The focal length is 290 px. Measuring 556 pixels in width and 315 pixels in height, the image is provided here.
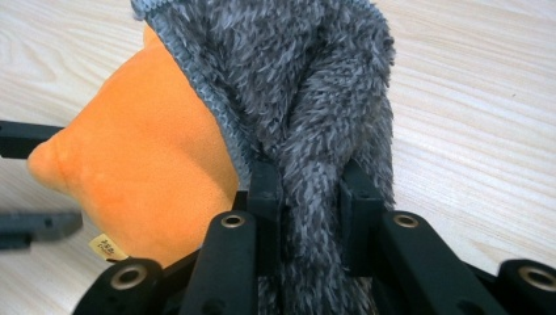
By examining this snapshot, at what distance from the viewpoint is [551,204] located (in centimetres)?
18.2

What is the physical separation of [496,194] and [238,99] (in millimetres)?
189

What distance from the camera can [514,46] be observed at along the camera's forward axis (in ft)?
0.781

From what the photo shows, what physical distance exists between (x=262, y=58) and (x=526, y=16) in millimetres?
293

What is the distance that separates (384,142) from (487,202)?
0.125 m

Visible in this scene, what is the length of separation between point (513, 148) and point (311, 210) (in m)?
0.199

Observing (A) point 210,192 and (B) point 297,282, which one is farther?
(A) point 210,192

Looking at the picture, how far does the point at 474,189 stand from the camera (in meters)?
0.189

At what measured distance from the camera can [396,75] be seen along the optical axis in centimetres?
23.4

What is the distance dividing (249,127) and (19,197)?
223 millimetres

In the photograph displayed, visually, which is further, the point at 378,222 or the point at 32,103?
the point at 32,103

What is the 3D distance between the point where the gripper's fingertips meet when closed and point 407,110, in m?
0.146

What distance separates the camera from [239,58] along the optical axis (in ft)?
0.289

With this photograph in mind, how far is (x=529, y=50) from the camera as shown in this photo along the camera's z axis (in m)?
0.235

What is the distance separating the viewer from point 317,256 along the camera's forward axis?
76 millimetres

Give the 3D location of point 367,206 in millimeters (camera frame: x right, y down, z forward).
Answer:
(23, 13, 74)

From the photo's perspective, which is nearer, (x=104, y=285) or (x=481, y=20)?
(x=104, y=285)

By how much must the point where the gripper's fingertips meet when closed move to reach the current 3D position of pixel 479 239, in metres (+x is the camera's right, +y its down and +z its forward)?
(0.117, 0.045, 0.063)

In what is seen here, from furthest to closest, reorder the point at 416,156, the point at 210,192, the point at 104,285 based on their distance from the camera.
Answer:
the point at 416,156 → the point at 210,192 → the point at 104,285

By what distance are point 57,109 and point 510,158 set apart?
35.9cm

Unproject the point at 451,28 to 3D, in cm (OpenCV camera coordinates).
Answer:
(15.5, -11.5, 25.2)

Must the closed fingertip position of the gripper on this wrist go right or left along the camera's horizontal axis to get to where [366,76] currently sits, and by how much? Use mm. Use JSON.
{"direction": "right", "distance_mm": 19}

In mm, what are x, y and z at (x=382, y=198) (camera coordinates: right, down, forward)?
(27, 11, 74)

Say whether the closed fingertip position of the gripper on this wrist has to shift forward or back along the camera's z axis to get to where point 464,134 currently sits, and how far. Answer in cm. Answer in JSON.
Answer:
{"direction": "forward", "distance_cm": 9.4}

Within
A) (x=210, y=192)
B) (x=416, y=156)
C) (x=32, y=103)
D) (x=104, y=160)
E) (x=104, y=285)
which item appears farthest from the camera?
(x=32, y=103)

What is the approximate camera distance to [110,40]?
27.7 centimetres

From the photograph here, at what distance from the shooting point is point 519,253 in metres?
0.171
